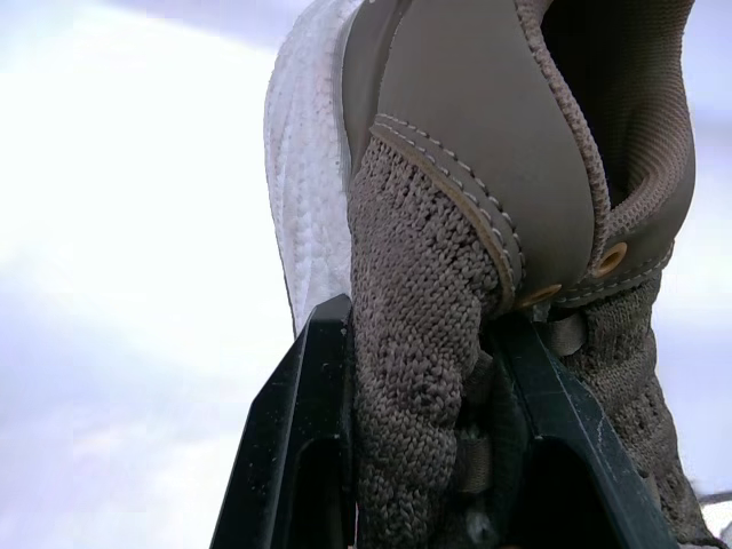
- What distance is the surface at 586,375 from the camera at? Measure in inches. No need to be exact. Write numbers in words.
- Three inches.
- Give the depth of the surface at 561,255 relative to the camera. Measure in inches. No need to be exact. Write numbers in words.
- Three inches.
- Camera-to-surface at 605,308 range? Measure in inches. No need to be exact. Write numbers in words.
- Three inches.
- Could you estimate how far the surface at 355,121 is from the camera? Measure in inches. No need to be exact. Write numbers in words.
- Four inches.
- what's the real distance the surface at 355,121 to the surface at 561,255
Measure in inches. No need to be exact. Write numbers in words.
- Two inches.
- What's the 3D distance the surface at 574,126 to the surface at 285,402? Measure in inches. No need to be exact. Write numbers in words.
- Two inches.
